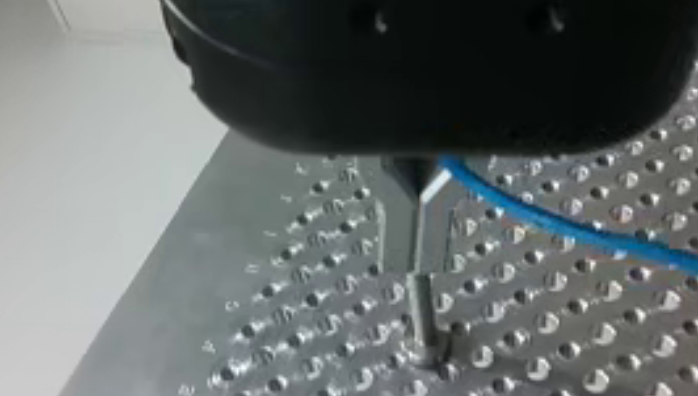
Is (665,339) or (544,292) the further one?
(544,292)

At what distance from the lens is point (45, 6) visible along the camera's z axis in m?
1.927

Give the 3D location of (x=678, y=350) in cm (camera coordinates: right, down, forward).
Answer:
(11.7, 5.4, 28.2)

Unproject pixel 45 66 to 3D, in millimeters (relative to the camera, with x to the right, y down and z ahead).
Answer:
(-663, -287, 1759)

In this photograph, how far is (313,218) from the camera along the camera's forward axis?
0.355 meters

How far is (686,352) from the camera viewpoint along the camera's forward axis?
281mm

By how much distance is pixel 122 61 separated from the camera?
172.0cm

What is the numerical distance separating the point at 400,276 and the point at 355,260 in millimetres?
21

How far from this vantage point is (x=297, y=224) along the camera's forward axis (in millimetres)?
354

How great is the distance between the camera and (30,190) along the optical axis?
1506 millimetres

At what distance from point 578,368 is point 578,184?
0.092m

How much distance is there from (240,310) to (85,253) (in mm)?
1131

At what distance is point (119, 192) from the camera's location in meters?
1.458

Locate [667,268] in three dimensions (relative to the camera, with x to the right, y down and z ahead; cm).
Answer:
(12.3, 2.7, 30.7)

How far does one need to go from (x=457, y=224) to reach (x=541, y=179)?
0.044 m

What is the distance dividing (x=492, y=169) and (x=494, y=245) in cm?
4.4

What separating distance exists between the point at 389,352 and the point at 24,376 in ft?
3.562

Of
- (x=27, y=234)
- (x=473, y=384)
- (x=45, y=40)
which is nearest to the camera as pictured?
(x=473, y=384)

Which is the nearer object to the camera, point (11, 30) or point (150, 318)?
point (150, 318)

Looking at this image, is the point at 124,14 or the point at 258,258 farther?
the point at 124,14

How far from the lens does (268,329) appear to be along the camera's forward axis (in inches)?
12.42

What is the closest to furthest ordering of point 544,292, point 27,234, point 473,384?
point 473,384 < point 544,292 < point 27,234

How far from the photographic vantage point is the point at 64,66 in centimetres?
174.5
